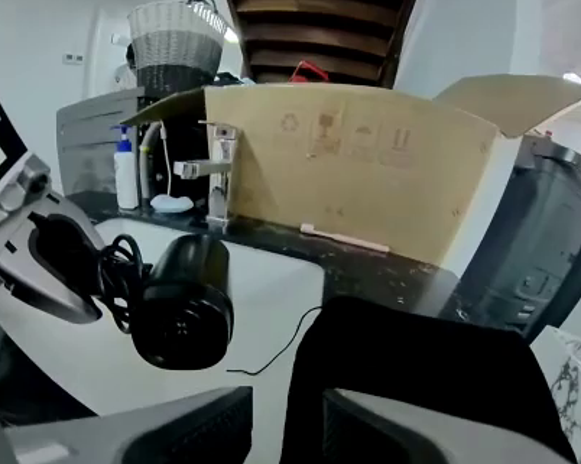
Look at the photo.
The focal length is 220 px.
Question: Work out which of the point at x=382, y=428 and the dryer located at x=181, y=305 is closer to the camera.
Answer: point at x=382, y=428

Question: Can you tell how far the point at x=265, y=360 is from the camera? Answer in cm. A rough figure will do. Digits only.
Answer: 26

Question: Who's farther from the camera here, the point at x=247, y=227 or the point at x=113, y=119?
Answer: point at x=113, y=119

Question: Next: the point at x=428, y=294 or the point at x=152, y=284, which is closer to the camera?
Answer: point at x=152, y=284

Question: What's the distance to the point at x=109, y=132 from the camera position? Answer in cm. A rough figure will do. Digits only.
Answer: 58

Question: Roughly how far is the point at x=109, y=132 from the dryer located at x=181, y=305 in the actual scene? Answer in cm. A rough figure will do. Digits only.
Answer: 80

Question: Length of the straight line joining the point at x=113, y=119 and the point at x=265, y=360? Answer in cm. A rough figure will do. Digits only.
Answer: 81

